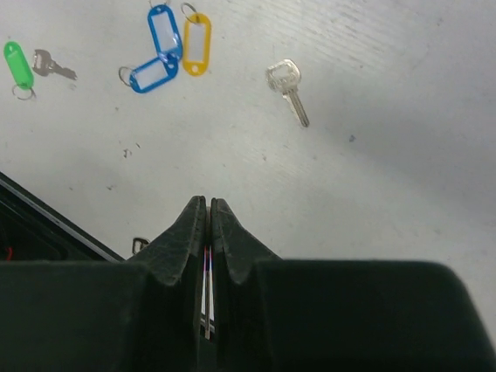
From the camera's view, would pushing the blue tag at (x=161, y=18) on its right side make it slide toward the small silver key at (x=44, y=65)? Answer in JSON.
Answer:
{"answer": "yes"}
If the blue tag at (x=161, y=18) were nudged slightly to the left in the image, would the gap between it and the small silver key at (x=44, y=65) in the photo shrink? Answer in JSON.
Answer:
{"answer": "yes"}
